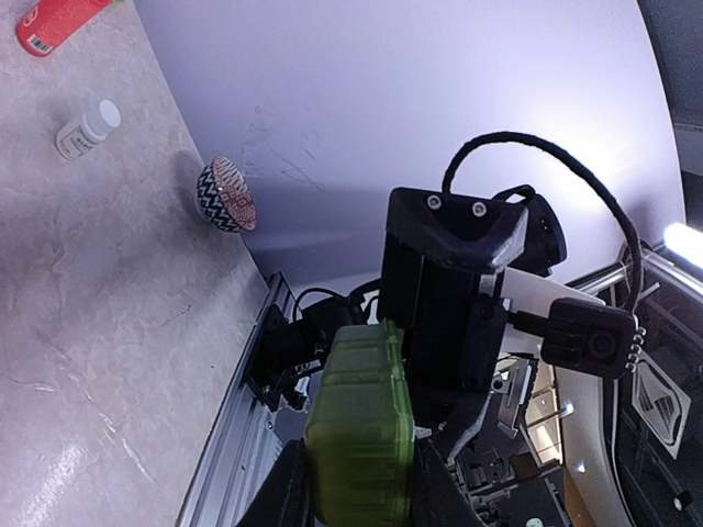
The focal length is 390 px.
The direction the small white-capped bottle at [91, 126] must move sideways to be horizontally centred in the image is right.
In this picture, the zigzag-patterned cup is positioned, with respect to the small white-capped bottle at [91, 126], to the right.
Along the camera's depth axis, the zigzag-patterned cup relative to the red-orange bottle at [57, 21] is farther.
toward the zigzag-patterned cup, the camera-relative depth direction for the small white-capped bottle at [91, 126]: farther
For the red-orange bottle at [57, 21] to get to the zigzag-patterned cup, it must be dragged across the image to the right.
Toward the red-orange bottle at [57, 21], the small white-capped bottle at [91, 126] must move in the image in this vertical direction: up.
